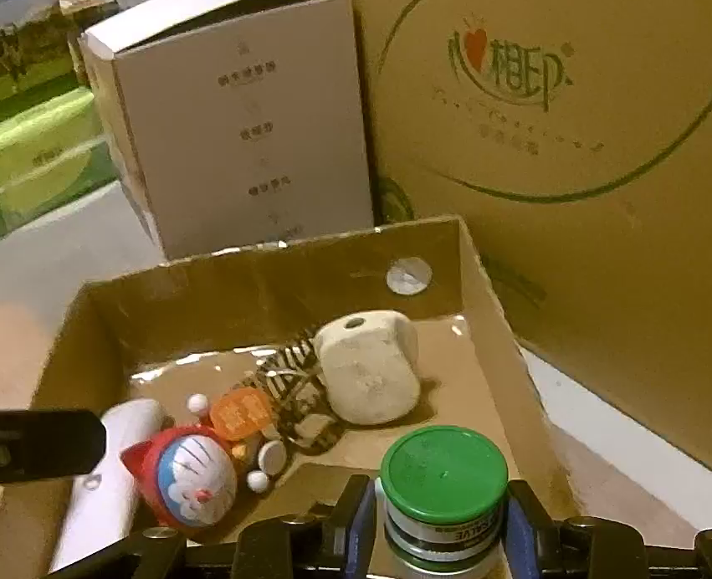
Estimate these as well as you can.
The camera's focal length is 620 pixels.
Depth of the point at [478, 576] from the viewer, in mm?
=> 125 mm
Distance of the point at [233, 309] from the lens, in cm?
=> 34.3 cm
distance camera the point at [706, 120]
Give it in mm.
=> 183 mm
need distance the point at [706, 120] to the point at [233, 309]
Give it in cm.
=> 25.4 cm
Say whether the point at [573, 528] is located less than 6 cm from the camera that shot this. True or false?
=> false
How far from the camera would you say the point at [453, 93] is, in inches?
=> 11.4 in
